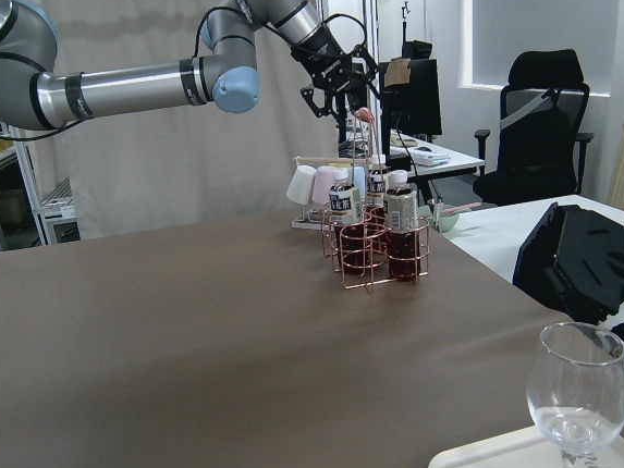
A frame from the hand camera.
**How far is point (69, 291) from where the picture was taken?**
1094mm

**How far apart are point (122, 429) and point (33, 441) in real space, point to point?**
113mm

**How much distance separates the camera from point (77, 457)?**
617mm

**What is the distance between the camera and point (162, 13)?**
1823mm

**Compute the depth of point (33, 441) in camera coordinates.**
652mm

